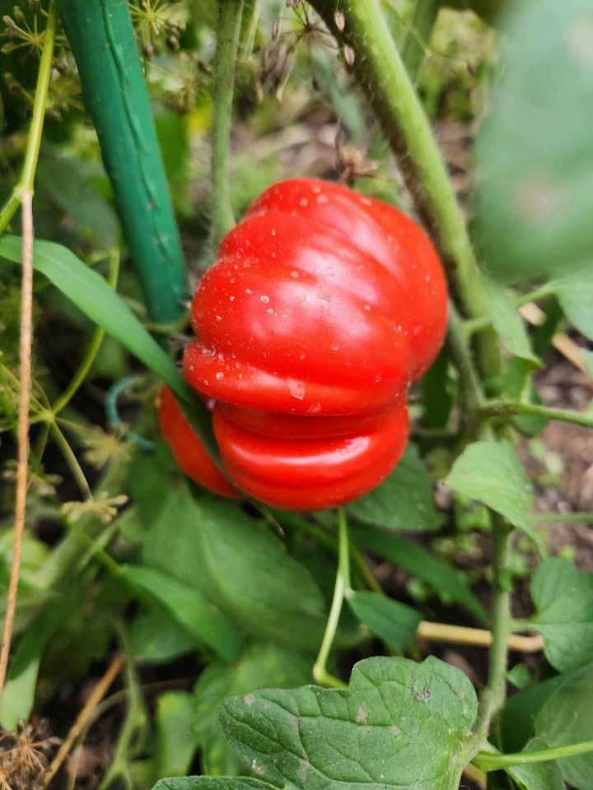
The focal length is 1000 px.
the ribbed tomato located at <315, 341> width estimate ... 8.5 cm
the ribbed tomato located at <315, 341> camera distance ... 24.8 cm
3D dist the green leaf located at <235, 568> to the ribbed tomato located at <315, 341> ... 8.6 cm
